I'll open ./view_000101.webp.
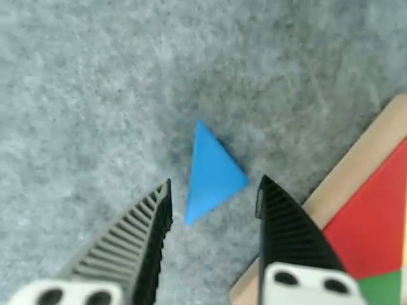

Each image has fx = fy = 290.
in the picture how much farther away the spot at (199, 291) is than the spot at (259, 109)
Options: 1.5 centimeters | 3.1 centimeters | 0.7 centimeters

3.1 centimeters

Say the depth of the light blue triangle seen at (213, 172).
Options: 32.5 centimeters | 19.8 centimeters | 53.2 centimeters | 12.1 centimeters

12.1 centimeters

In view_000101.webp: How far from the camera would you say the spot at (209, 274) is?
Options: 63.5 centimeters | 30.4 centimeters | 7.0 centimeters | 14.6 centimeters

14.6 centimeters

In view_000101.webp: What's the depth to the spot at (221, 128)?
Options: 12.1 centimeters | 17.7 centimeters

12.1 centimeters

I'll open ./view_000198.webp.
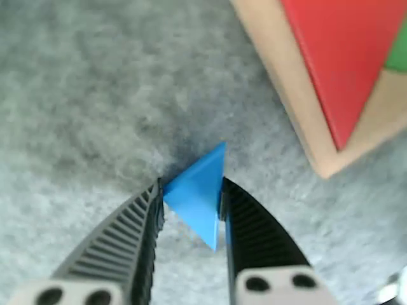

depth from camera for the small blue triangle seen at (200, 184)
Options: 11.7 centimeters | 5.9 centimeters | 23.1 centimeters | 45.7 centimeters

11.7 centimeters

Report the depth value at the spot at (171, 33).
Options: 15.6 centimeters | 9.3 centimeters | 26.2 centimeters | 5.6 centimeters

9.3 centimeters

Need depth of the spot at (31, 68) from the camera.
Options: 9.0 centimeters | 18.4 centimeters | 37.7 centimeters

9.0 centimeters

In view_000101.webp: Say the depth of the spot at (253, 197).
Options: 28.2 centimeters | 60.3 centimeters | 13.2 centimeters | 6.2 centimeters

13.2 centimeters

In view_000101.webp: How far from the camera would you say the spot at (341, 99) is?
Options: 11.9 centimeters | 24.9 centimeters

11.9 centimeters

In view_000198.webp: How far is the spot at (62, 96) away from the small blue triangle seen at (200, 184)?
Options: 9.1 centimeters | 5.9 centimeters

5.9 centimeters

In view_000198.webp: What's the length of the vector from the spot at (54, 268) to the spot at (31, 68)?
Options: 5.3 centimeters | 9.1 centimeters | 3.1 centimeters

9.1 centimeters

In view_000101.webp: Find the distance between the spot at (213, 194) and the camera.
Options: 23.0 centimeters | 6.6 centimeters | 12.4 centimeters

12.4 centimeters

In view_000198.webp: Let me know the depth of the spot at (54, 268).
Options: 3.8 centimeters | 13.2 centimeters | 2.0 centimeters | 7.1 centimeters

13.2 centimeters

